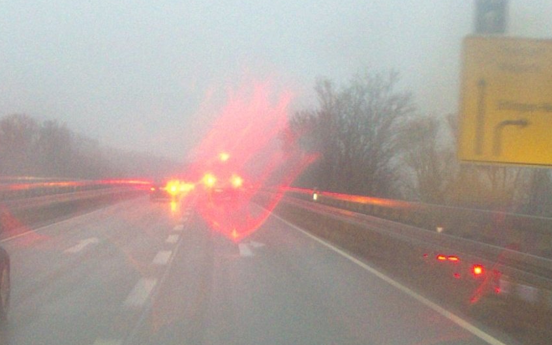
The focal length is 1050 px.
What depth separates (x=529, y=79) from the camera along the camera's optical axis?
1917cm

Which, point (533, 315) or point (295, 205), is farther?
point (295, 205)

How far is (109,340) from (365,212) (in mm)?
10275

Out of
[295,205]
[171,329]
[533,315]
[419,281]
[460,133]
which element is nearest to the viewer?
[171,329]

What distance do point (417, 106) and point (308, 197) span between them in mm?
18686

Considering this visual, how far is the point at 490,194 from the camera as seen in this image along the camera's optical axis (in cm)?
1922

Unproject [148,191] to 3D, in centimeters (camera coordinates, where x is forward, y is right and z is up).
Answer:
(6272, -761, -107)

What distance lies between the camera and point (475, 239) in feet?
54.7

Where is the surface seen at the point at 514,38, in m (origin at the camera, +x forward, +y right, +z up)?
(19.19, 4.33, 2.33)

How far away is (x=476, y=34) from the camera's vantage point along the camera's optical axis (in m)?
19.2

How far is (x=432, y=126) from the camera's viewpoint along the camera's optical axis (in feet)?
63.4

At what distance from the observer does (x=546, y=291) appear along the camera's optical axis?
496 inches

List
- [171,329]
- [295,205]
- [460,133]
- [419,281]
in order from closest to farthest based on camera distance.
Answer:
[171,329]
[419,281]
[460,133]
[295,205]

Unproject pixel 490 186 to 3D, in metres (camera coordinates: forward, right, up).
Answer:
(19.23, 3.92, -0.25)

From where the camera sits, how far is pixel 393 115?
63.4 feet

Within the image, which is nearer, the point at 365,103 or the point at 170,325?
the point at 170,325

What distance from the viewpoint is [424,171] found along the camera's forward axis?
1932cm

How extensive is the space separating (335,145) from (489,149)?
2794 mm

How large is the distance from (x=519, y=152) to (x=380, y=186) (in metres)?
2.56

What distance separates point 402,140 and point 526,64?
258 centimetres

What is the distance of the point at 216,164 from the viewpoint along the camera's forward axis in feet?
222

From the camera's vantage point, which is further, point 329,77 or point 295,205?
point 295,205

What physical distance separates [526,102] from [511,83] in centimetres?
42
